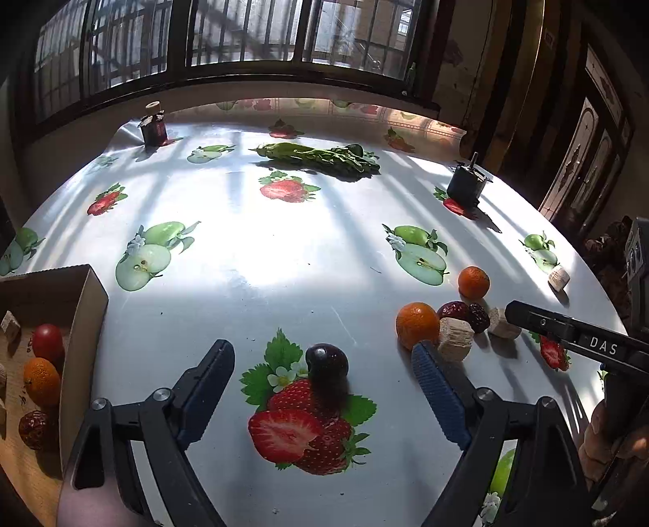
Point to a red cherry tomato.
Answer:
(48, 342)

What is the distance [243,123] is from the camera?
1.535 ft

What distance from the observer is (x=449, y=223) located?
301mm

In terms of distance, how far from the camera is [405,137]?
527 millimetres

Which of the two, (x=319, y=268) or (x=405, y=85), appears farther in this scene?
(x=405, y=85)

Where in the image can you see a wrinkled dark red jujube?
(35, 430)

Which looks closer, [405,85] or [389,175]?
[389,175]

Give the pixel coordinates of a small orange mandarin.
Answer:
(41, 381)

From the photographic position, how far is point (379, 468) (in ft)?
0.35

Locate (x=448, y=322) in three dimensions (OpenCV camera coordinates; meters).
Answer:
(0.085, 0.034, 0.152)

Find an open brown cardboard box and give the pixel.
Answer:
[87,300]

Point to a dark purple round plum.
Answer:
(327, 360)

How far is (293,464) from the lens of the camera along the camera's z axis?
0.10m

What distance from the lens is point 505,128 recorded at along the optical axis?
0.86m

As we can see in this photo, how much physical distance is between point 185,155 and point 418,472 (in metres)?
0.51

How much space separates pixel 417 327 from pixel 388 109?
0.55 m

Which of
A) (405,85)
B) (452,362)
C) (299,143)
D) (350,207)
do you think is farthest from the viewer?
(405,85)

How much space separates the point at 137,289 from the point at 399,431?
219 mm

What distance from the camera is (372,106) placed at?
48.0cm

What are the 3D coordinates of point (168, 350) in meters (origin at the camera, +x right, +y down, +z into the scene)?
(-0.103, 0.051, 0.137)

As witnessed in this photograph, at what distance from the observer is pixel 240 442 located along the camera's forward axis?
0.357 ft

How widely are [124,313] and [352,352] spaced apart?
17.6cm
